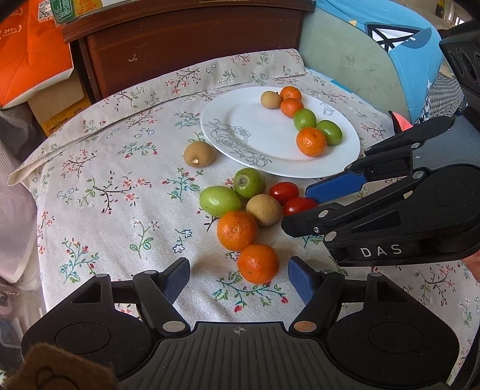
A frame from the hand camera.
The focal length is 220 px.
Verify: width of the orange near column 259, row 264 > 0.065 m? No.
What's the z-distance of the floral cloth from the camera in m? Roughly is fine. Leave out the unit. 0.21
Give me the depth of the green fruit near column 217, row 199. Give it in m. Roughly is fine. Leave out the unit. 0.18
